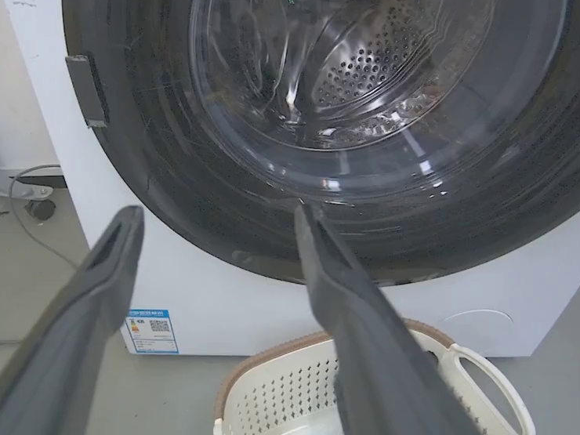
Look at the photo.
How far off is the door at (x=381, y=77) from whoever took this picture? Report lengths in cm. It's about 38.9 cm away.
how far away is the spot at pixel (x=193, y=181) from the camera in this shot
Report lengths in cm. I'd estimate 37.0 cm.
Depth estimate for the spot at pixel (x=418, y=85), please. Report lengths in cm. It's about 39.4 cm away.
